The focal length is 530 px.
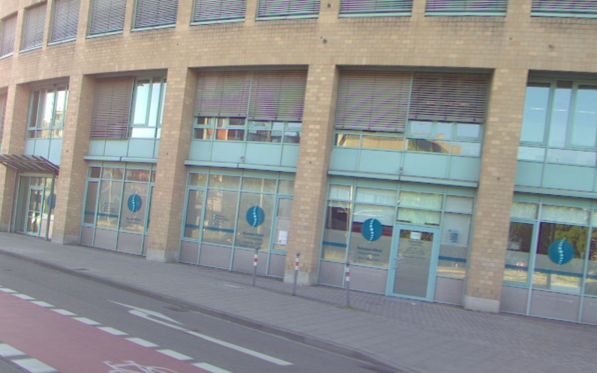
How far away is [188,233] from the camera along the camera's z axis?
19.3m

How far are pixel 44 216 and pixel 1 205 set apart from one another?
2.81m

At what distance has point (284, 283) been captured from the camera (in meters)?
16.8

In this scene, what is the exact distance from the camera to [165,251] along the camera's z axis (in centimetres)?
1860

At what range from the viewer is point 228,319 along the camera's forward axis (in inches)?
400

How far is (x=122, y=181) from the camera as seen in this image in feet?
68.4

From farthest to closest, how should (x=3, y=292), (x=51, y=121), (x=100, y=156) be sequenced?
(x=51, y=121) > (x=100, y=156) > (x=3, y=292)

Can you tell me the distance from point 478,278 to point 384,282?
2.80m

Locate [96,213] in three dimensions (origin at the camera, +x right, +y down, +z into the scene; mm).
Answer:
(-8293, 1056, 21378)

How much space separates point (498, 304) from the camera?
15073 mm

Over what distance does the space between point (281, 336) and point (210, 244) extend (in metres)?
9.88

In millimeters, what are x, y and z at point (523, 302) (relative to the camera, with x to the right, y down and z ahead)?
(6585, 3304, 15675)

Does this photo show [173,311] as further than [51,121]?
No

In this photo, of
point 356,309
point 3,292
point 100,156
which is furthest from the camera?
point 100,156

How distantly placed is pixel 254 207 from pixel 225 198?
1.19 meters

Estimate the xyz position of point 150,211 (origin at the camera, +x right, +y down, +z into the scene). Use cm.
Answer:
(-570, 92, 2008)

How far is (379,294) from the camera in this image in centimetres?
1657

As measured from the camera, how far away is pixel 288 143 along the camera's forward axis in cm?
1853

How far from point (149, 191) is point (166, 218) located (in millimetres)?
1928

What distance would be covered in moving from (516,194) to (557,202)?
111 centimetres

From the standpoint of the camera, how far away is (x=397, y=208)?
1671 centimetres

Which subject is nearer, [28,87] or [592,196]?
[592,196]

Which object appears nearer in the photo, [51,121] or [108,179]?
[108,179]
